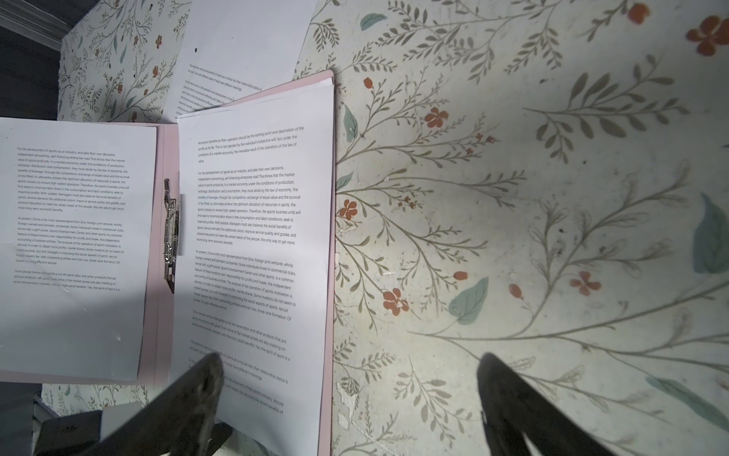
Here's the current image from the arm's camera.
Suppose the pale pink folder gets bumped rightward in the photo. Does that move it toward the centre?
yes
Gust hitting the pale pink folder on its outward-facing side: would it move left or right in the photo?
right
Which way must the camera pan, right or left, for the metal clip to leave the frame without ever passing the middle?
right
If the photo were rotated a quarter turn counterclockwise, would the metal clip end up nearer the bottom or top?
bottom
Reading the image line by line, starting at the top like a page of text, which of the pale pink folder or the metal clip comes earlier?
the metal clip
